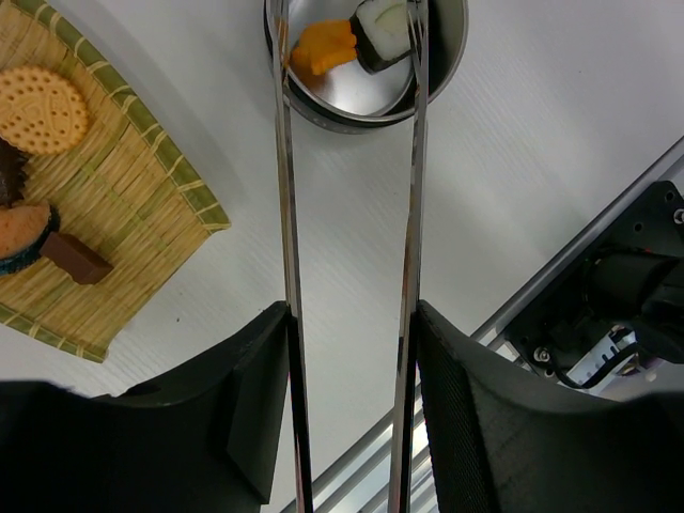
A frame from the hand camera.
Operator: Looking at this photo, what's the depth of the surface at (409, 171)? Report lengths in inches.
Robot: 12.5 inches.
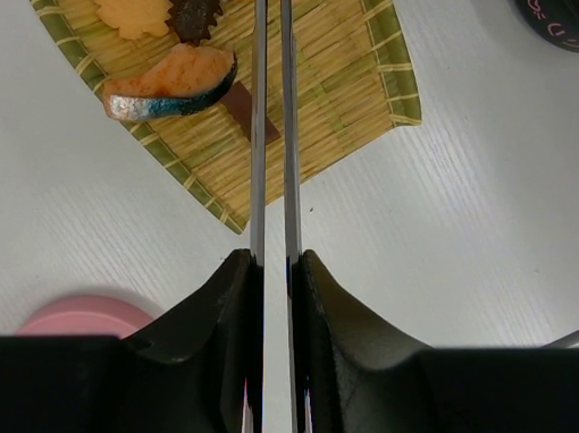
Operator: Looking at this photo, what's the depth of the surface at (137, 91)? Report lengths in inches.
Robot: 9.0 inches.
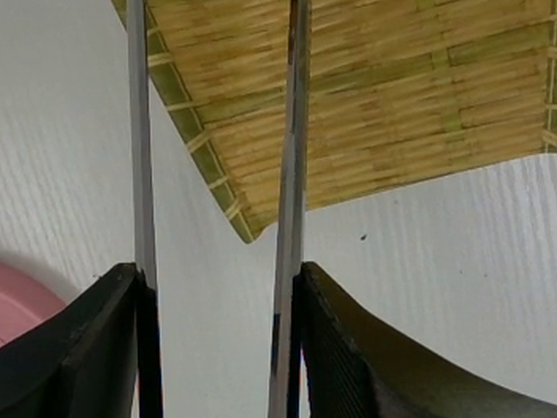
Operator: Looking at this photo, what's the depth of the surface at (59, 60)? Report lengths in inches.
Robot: 9.6 inches.
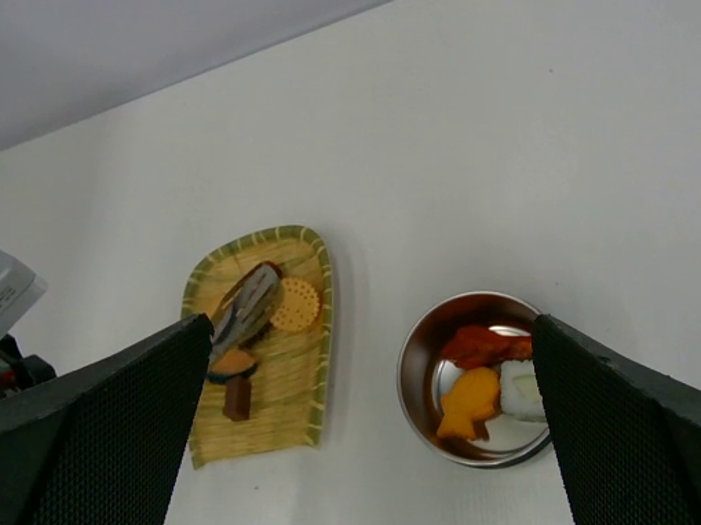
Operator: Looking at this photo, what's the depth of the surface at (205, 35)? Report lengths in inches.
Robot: 28.5 inches.
